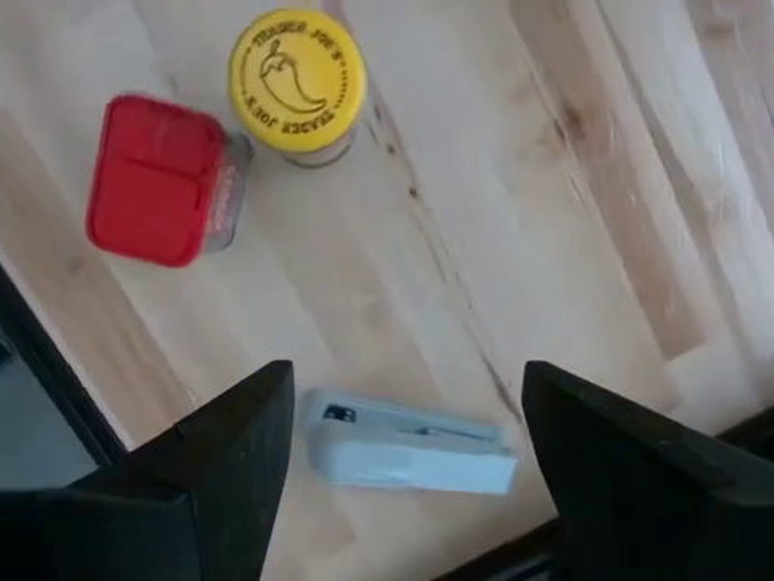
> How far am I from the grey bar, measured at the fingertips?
18.6 centimetres
